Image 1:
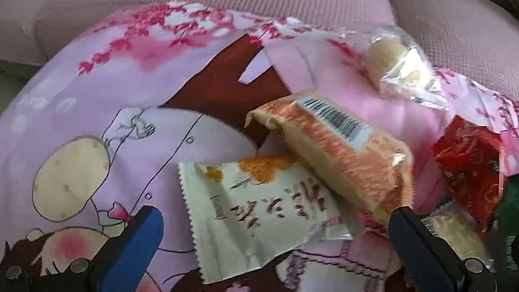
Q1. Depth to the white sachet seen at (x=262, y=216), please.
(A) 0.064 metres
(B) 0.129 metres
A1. (B) 0.129 metres

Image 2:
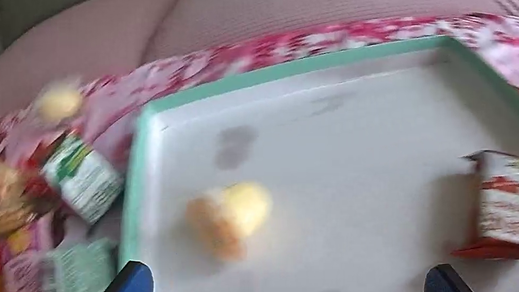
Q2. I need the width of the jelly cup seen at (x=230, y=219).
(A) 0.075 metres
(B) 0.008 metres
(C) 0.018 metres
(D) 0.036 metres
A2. (D) 0.036 metres

